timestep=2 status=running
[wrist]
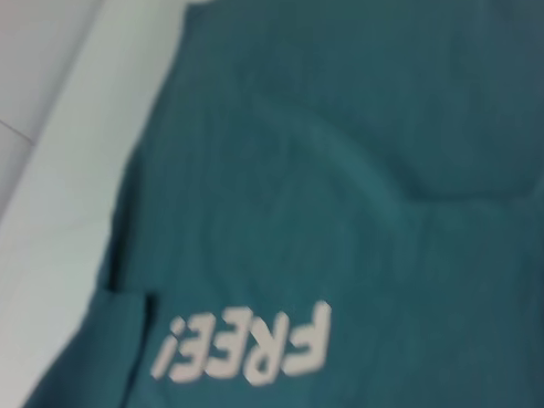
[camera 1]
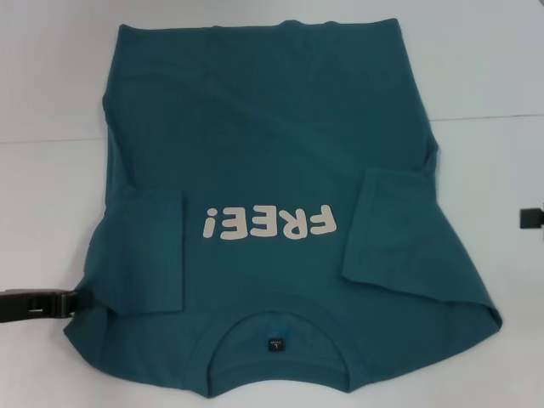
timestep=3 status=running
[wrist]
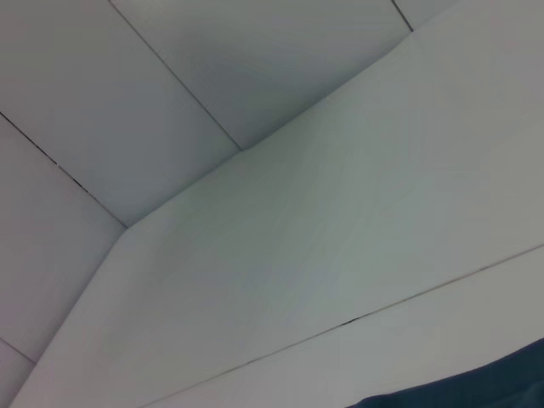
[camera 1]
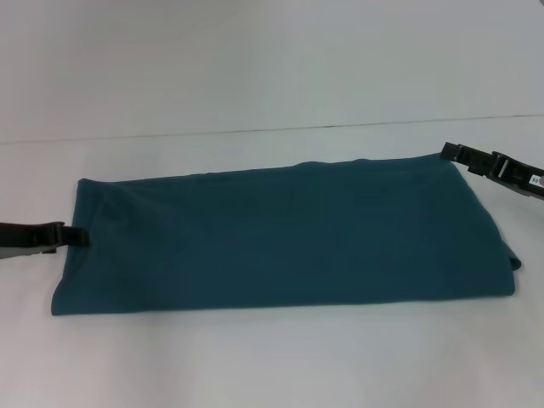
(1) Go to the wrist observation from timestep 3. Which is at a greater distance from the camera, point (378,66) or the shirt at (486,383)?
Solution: Of point (378,66) and the shirt at (486,383), the one farther from the camera is point (378,66).
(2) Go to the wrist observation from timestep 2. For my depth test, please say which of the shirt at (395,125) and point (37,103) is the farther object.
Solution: Looking at the shirt at (395,125) and point (37,103), the one further back is point (37,103).
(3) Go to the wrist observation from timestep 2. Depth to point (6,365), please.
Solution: From the look of it, point (6,365) is 28.7 inches from the camera.
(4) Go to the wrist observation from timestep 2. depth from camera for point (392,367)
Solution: Point (392,367) is at a depth of 14.7 inches.
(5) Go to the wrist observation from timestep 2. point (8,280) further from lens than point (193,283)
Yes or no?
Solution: yes
